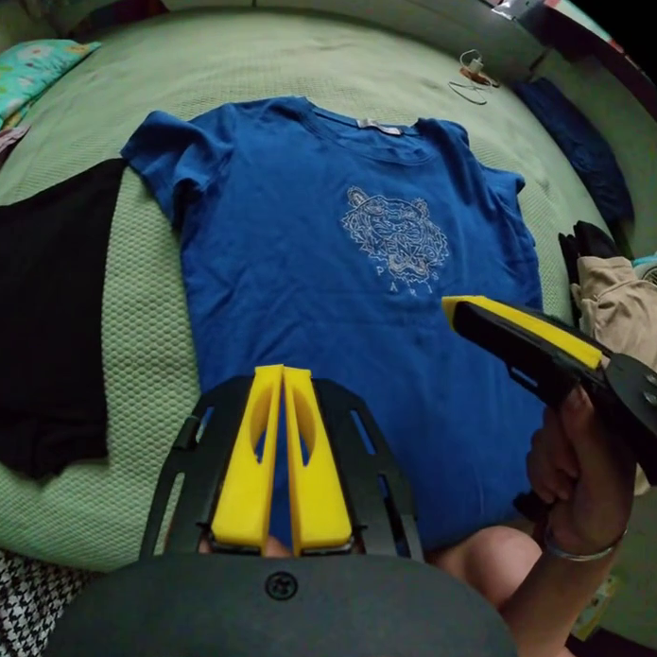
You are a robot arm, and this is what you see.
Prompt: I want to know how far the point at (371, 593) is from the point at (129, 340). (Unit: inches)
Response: Around 12 in

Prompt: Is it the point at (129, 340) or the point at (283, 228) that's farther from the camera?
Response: The point at (283, 228)

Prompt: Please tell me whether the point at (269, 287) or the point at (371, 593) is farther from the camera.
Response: The point at (269, 287)

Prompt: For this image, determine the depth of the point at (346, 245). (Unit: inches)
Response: Around 13 in

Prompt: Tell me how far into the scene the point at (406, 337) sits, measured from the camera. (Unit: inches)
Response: Around 12 in

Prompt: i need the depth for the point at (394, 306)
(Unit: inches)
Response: Around 13 in

